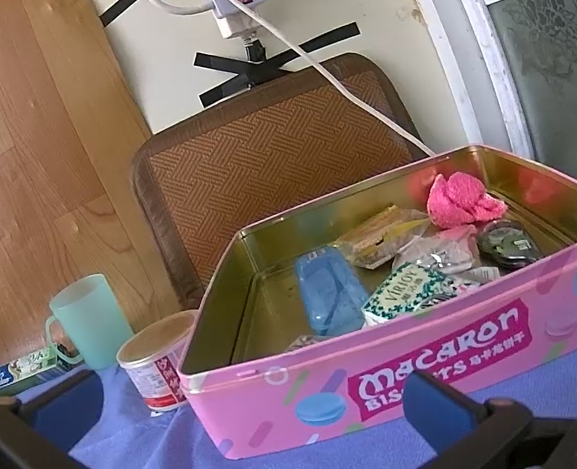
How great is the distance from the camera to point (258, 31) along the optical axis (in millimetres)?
557

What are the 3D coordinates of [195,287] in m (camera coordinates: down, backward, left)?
(0.068, -0.582, 0.120)

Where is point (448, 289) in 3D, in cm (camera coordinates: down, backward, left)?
(3.3, -27.3, -10.1)

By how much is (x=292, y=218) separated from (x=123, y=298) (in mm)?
270

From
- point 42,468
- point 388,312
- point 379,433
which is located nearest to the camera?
point 42,468

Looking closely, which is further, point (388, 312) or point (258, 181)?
point (258, 181)

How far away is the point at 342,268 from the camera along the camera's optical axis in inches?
15.74

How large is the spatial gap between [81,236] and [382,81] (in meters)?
0.458

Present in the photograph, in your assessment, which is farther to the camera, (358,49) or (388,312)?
(358,49)

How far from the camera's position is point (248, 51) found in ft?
1.824

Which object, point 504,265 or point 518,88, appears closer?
point 504,265

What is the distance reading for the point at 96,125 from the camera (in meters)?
0.548

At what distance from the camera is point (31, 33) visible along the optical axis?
1.642 ft

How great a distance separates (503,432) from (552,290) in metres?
0.173

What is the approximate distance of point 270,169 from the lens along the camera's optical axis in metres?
0.567

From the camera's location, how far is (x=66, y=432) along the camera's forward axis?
9.7cm

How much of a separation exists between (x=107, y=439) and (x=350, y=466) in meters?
0.221

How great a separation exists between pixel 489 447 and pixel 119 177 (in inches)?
22.66

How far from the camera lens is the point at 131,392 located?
0.404 m

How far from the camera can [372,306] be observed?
29.0 cm

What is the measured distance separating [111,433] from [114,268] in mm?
296

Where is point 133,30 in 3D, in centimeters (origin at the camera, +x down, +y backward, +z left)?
(-27.3, -53.5, 19.9)

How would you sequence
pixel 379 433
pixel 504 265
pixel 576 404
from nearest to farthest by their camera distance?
pixel 576 404 → pixel 379 433 → pixel 504 265
